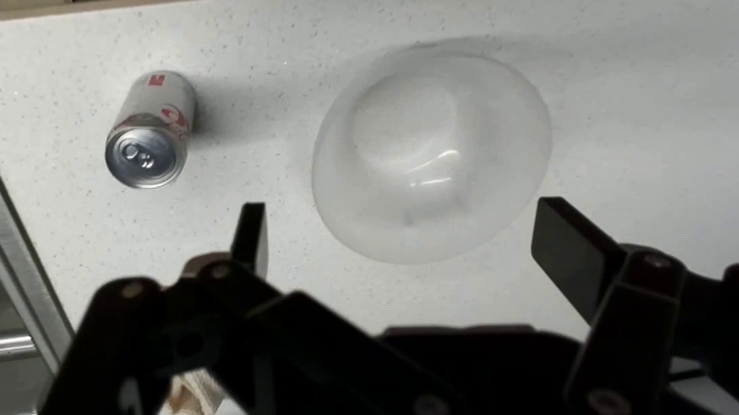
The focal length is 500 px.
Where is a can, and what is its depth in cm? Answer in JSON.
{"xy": [146, 141], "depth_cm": 34.6}
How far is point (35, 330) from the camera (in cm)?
56.8
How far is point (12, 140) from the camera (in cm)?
44.7
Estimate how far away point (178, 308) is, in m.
0.11
